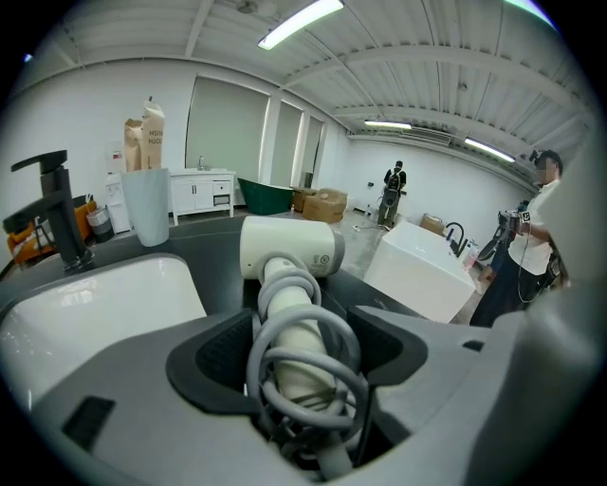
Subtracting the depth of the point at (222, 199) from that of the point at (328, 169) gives 225 centimetres.
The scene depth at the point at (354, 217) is 394 centimetres.
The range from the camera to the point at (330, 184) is 483 centimetres.
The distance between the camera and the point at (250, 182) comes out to 237 centimetres.
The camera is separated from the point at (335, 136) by 400 centimetres.
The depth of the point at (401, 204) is 393 centimetres.
